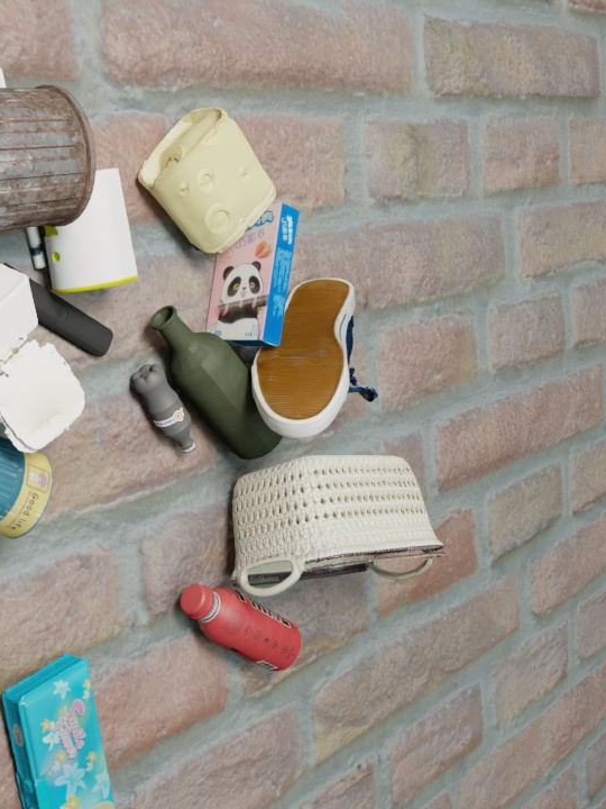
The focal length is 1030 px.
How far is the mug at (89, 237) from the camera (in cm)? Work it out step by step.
Opposite edges: (96, 171), (117, 286)
Real size across the line of sight: about 11.1 cm
Size in the image = sqrt((117 - 96)^2 + (286 - 171)^2) = 117 px
Distance from the camera = focal length * real size / size in the image = 1030 * 11.1 / 117 = 97.7 cm
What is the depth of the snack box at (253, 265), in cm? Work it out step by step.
Opposite edges: (275, 202), (253, 344)
Real size across the line of sight: about 15.9 cm
Size in the image = sqrt((275 - 253)^2 + (344 - 202)^2) = 144 px
Distance from the camera = focal length * real size / size in the image = 1030 * 15.9 / 144 = 113.7 cm
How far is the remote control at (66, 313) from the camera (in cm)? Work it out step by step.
Opposite edges: (31, 295), (110, 346)
Real size across the line of sight: about 9.1 cm
Size in the image = sqrt((110 - 31)^2 + (346 - 295)^2) = 94 px
Distance from the camera = focal length * real size / size in the image = 1030 * 9.1 / 94 = 99.7 cm
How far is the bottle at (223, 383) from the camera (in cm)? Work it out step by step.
Opposite edges: (160, 309), (268, 453)
Real size across the line of sight: about 19.5 cm
Size in the image = sqrt((268 - 160)^2 + (453 - 309)^2) = 180 px
Distance from the camera = focal length * real size / size in the image = 1030 * 19.5 / 180 = 111.6 cm
